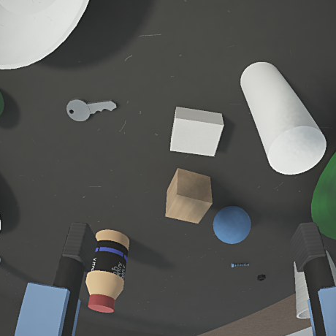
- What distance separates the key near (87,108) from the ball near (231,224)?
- 16.8 centimetres
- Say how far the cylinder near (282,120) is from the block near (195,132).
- 8.3 centimetres
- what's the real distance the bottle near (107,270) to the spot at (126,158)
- 13.5 centimetres
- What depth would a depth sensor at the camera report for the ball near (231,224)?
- 24.3 centimetres
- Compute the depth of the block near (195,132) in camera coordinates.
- 18.8 centimetres
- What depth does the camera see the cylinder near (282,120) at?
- 11.2 centimetres
